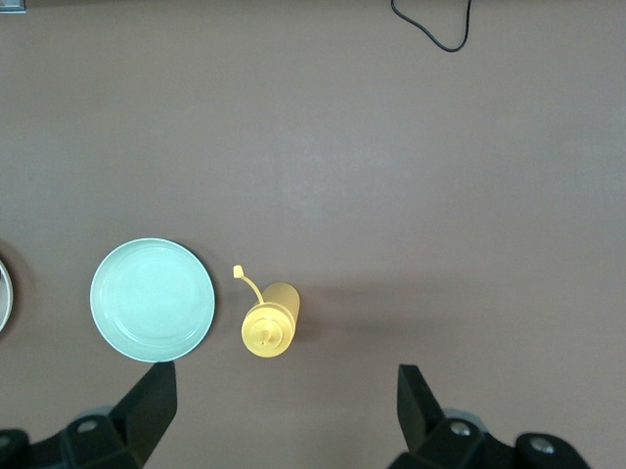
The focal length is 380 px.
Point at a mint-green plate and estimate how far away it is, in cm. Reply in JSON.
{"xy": [153, 295], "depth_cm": 60.9}
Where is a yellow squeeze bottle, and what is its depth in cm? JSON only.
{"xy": [268, 329], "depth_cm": 44.2}
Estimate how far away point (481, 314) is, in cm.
60.7
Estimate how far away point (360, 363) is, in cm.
61.7
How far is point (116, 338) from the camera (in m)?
0.60
